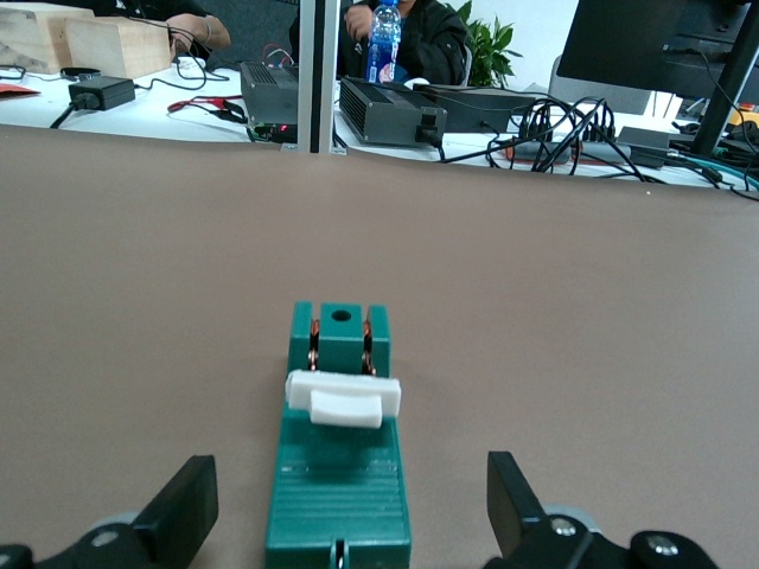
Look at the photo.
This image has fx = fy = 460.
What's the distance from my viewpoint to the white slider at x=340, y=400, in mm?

146 mm

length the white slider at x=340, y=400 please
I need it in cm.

3.7 cm

